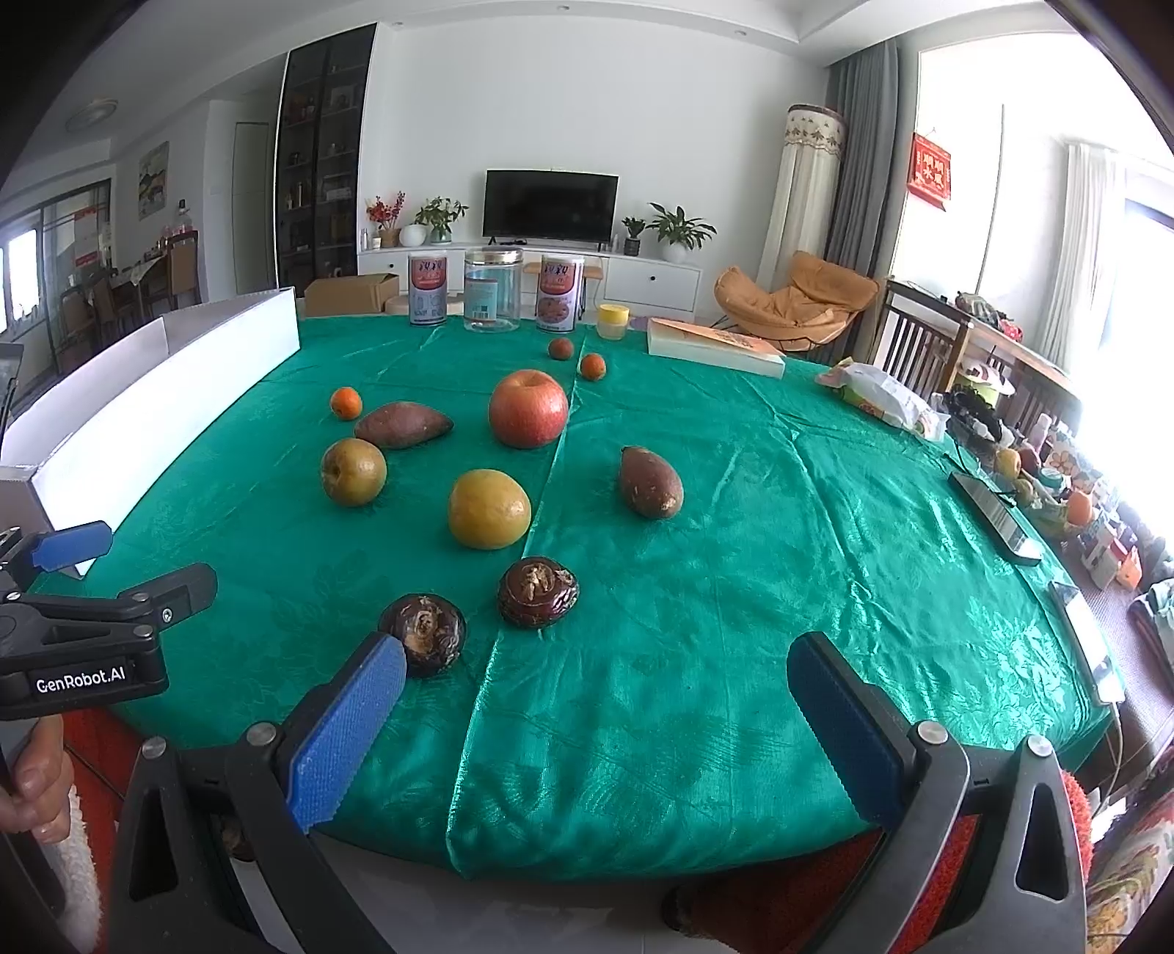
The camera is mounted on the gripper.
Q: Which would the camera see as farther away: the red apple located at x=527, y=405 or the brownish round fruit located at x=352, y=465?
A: the red apple
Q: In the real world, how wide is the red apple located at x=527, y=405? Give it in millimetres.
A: 65 millimetres
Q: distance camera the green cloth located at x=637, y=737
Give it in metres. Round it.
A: 0.19 metres
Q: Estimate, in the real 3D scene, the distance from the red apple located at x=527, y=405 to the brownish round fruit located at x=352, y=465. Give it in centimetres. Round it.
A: 14 centimetres
